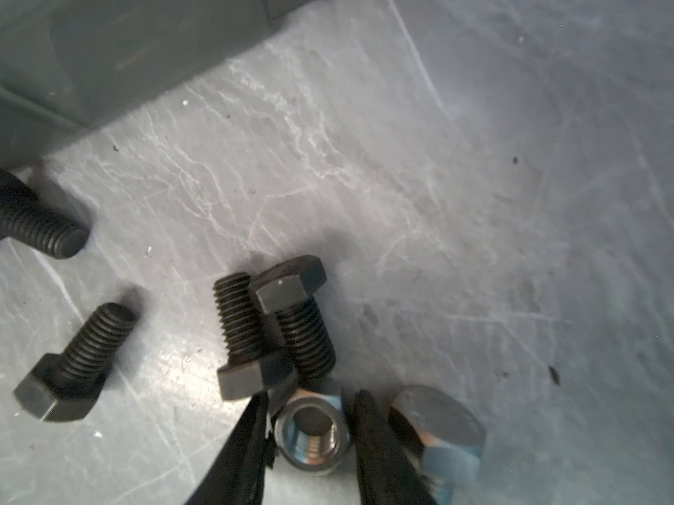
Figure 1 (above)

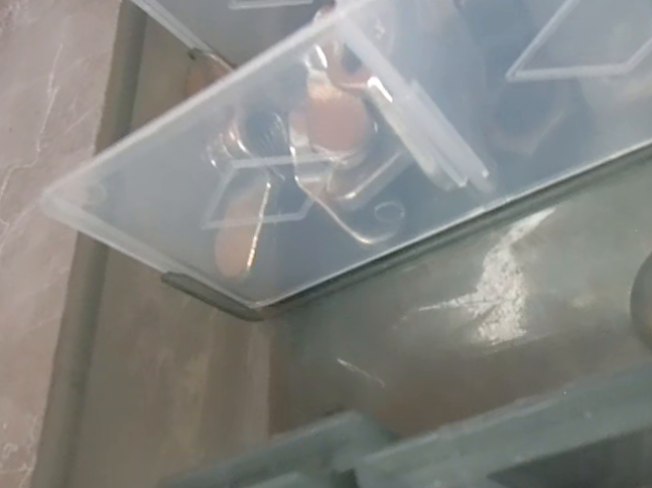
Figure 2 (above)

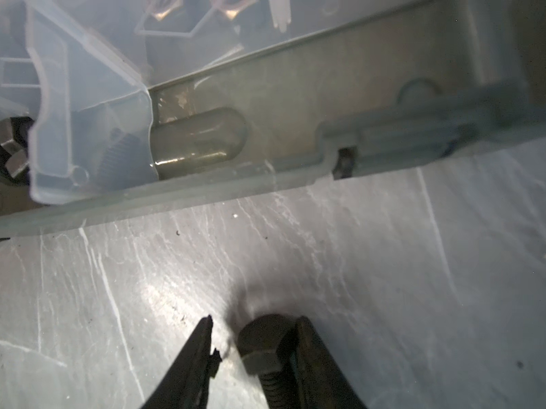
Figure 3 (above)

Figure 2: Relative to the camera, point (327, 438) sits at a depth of 9.2cm.
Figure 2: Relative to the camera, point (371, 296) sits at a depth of 16.4cm.
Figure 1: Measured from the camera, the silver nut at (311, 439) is 9.2cm away.
